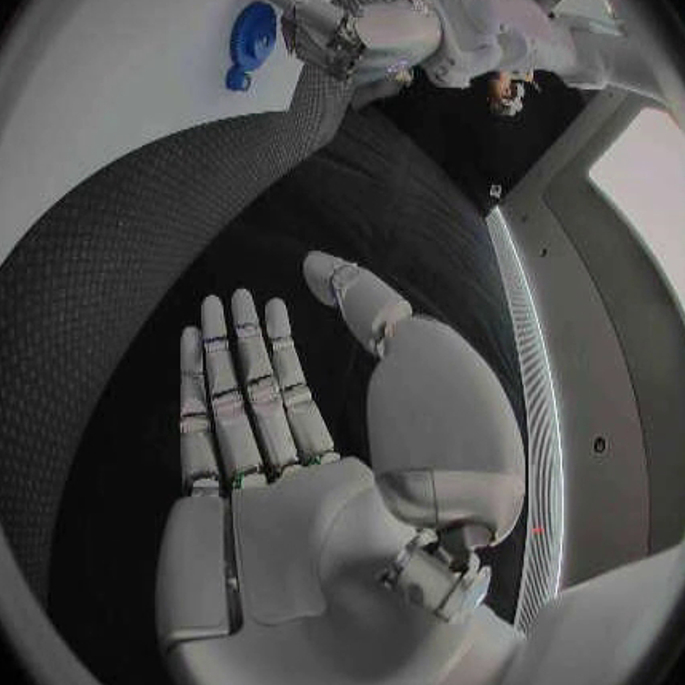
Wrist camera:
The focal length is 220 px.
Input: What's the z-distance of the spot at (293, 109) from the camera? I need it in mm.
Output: 275
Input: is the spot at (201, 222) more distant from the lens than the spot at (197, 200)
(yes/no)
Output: yes
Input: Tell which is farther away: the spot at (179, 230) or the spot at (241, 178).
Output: spot at (241, 178)
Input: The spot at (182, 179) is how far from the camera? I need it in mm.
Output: 161
